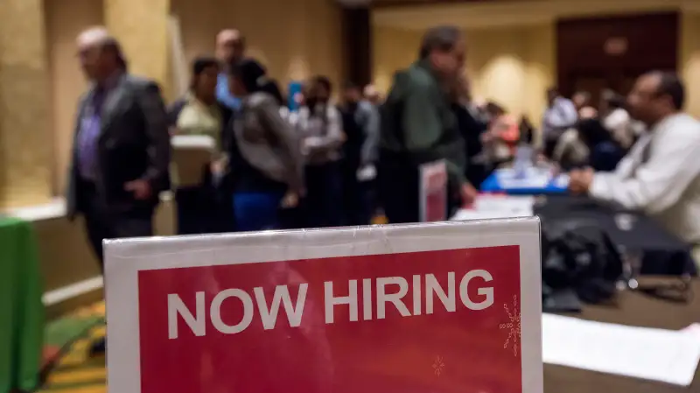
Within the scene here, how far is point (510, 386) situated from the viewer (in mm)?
632

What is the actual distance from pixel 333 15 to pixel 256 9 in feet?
9.04

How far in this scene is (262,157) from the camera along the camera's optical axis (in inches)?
112

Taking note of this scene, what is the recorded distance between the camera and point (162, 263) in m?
0.56

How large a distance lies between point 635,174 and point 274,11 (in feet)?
17.6

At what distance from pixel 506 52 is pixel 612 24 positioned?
1.77 meters

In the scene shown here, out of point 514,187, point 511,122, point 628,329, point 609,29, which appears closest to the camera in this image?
point 628,329

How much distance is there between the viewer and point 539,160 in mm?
4887

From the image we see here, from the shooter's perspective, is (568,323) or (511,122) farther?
(511,122)

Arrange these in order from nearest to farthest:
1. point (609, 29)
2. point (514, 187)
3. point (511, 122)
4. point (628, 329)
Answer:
point (628, 329), point (514, 187), point (511, 122), point (609, 29)

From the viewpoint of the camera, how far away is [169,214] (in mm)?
4414

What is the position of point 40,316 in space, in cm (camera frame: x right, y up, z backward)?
(-112, -43, -246)

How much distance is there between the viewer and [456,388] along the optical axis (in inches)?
24.3

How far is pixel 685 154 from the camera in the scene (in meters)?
2.29

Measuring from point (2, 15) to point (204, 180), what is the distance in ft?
3.95

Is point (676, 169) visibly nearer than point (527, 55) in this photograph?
Yes

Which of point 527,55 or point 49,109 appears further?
point 527,55

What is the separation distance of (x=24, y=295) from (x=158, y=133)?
0.76m

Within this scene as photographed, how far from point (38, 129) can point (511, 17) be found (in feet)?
27.7

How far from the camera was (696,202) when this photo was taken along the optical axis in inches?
90.8

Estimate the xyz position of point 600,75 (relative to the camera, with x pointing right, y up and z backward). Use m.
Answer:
(3.98, 1.92, -10.80)

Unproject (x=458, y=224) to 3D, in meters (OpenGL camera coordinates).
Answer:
(0.10, -0.03, -0.63)

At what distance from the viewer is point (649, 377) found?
0.88 metres
